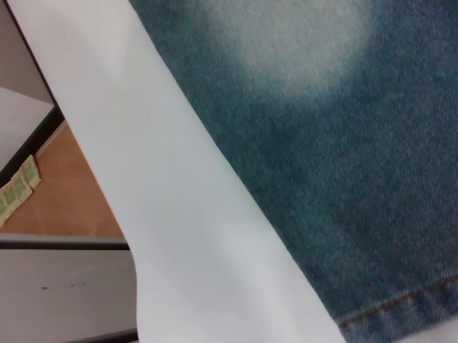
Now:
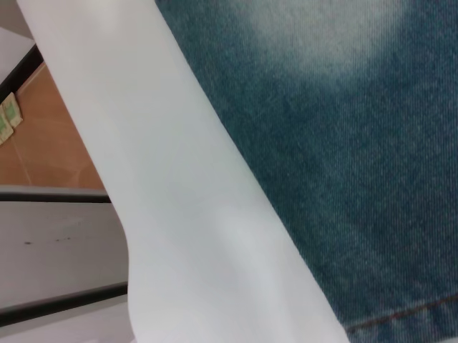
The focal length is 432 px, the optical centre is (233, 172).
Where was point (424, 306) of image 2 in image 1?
[409, 295]
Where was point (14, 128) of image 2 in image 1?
[33, 188]
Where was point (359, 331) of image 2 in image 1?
[351, 325]
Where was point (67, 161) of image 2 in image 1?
[83, 217]
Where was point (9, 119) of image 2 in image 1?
[28, 180]
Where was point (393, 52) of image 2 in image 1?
[363, 70]
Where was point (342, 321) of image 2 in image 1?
[334, 317]
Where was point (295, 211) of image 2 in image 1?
[286, 218]
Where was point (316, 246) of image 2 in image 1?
[307, 250]
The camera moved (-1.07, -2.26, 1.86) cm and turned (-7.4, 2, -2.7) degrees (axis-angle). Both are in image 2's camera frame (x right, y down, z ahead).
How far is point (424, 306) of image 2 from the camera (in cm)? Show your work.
Same point in image 1: (409, 295)
Lens distortion: small
Without the rotation = (409, 295) rotated by (7.4, -2, 2.7) degrees = (383, 243)
Shift in y = 243 − 306 = -63 px
Pixels from centre = 243 − 172 = 71 px
Depth = (focal length × move down − pixels from centre × move ahead) ÷ shift = (432 × (-2.26) − 71 × 1.86) ÷ (-63) = (-976.32 − 132.06) ÷ (-63) = -1108.38 ÷ (-63) = 17.6 cm
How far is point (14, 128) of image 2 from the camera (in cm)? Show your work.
Same point in image 1: (33, 188)
Lens distortion: small
Without the rotation = (33, 188) rotated by (7.4, -2, 2.7) degrees = (14, 122)
Shift in y = 122 − 128 = -6 px, too small to triangulate
Depth ≈ 140.2 cm
